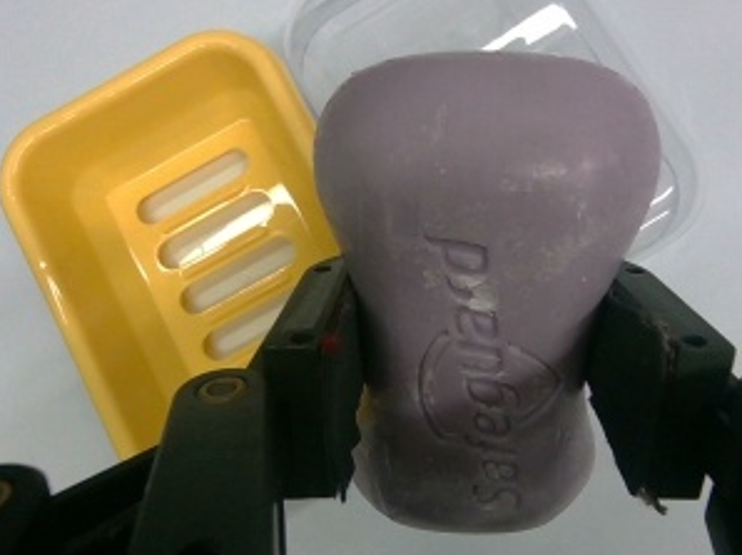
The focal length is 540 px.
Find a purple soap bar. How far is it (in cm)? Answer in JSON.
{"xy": [486, 155], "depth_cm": 7.2}
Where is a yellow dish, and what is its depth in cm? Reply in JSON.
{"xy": [165, 212], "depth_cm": 18.3}
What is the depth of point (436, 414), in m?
0.087
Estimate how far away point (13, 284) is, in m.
0.195
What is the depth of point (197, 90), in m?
0.169
